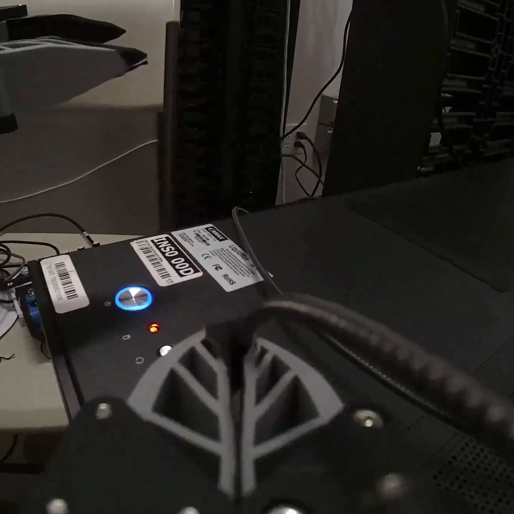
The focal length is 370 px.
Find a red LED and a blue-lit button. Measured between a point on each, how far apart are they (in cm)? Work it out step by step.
Red LED: at (154, 329), depth ≈ 16.4 cm
Blue-lit button: at (134, 297), depth ≈ 18.2 cm
Difference across the image ≈ 1.8 cm
Depth difference = 18.2 - 16.4 = 1.8 cm
Straight-line distance = sqrt(difference across the image^2 + depth difference^2) = sqrt(1.8^2 + 1.8^2) = 2.5 cm
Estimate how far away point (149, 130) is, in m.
1.073
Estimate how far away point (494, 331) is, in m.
0.177
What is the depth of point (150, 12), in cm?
58.3
